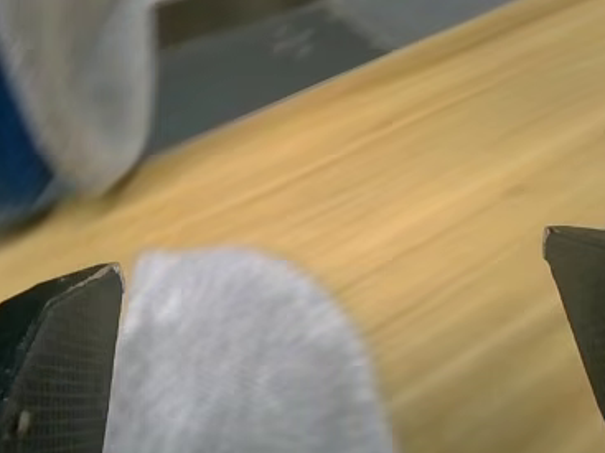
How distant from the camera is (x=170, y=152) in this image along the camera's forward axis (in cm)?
18.5

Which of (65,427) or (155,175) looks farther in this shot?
(155,175)

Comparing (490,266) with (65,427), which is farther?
(490,266)

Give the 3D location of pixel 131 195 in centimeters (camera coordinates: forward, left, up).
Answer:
(17.6, 4.6, 0.8)

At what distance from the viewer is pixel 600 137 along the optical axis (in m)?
0.201

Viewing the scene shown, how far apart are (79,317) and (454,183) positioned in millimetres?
128

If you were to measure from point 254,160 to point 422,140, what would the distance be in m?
0.051

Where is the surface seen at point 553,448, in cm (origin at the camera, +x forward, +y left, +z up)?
(15.1, -5.9, -5.2)

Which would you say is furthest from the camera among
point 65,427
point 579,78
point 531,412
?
point 579,78

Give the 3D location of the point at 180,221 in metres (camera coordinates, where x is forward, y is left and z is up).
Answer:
(0.173, 0.032, 0.001)

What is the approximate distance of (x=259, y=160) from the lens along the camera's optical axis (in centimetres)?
18.7

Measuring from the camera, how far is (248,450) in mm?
136

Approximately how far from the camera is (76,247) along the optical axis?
16.6cm

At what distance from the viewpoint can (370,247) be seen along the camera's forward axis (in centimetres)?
17.5

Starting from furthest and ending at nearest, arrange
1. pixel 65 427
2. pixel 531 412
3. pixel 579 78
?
pixel 579 78 > pixel 531 412 > pixel 65 427

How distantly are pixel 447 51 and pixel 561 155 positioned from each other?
2.04 inches

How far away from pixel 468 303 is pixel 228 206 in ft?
0.226

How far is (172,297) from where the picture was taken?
14.7 centimetres

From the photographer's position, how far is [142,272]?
0.485 feet

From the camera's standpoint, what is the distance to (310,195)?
18.2 cm

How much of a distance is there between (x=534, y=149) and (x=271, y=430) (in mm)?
118

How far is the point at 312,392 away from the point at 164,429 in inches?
1.30
